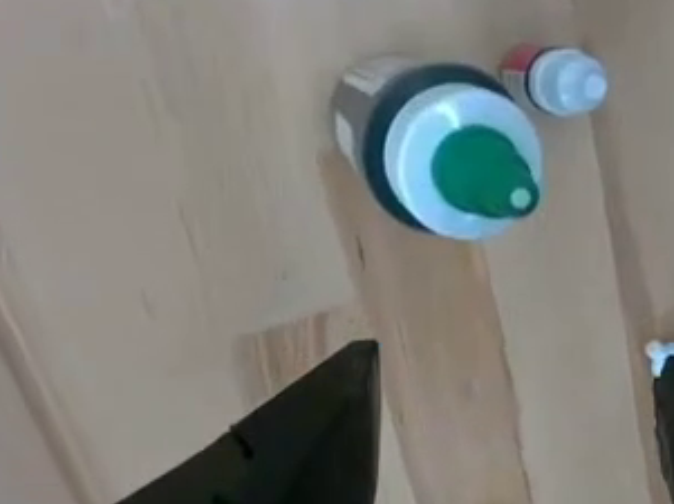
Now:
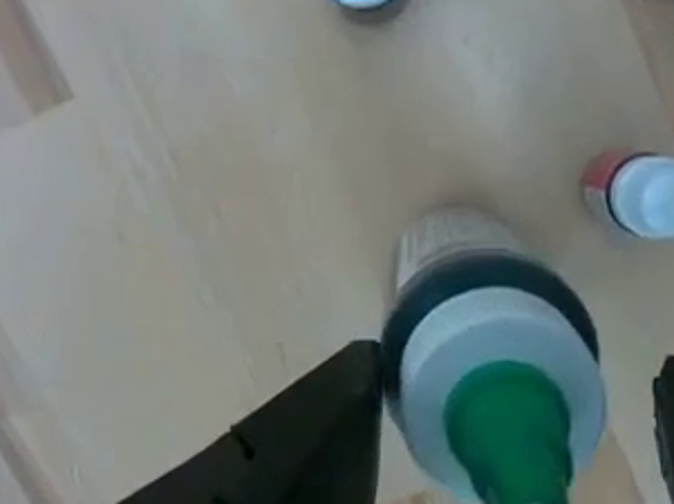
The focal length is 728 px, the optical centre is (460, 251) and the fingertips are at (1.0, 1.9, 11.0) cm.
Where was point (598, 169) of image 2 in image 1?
[519, 55]
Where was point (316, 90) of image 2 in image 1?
out of view
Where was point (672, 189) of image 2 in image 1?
[583, 72]
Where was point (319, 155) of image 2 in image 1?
out of view
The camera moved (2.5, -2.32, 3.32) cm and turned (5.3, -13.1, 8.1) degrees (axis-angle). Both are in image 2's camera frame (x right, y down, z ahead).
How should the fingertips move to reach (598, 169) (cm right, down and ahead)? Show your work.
Match in image 1: (519, 55)
Lens distortion: small
Corrected for the turn = (519, 55) rotated by (-5.3, 13.1, -8.1) degrees = (664, 101)
Parallax in y = 101 − 169 = -68 px
Pixels from centre = 101 − 251 = -150 px
Depth = (focal length × move down − pixels from centre × move ahead) ÷ parallax = (728 × (-2.32) − (-150) × 3.32) ÷ (-68) = (-1688.96 − (-498)) ÷ (-68) = -1190.96 ÷ (-68) = 17.5 cm
Right of the camera = (x − centre x) × depth ÷ focal length = (598 − 460) × 17.5 ÷ 728 = 3.3 cm
Down from the camera = (y − centre y) × depth ÷ focal length = (169 − 251) × 17.5 ÷ 728 = -2.0 cm
Offset = (right, down, depth) − fingertips = (3.3, -2.0, 17.5) − (1.0, 1.9, 11.0) = (2.3, -3.9, 6.5) cm
If I closed now, would that point be between the fingertips? no
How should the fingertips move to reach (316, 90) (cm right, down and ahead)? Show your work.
Match in image 1: out of view, so can't triangulate
Depth ≈ 17.7 cm
Right of the camera = (x − centre x) × depth ÷ focal length = (316 − 460) × 17.7 ÷ 728 = -3.5 cm
Down from the camera = (y − centre y) × depth ÷ focal length = (90 − 251) × 17.7 ÷ 728 = -3.9 cm
Offset = (right, down, depth) − fingertips = (-3.5, -3.9, 17.7) − (1.0, 1.9, 11.0) = (-4.5, -5.8, 6.7) cm
If I closed now, would that point be between the fingertips? no
